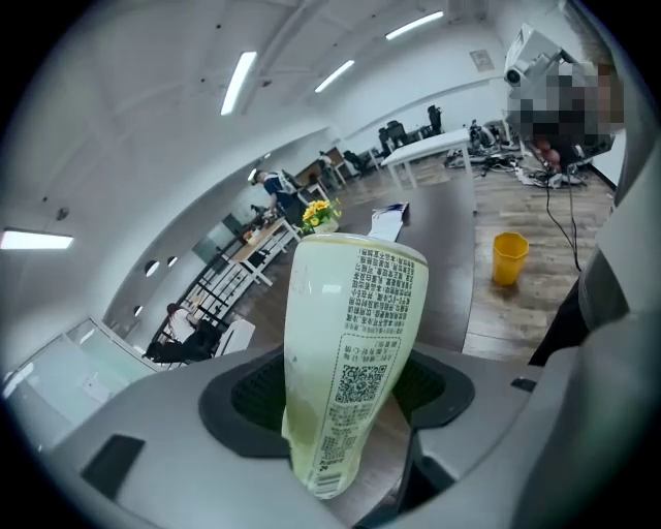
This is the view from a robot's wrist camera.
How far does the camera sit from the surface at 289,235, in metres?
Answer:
4.216 m
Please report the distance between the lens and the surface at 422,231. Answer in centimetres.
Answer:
44.7 cm
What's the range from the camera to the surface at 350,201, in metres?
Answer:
3.798 m
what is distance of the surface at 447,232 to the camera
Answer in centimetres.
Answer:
38.4 cm
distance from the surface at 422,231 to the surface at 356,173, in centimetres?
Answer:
628.5 cm
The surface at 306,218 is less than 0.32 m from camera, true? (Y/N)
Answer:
N
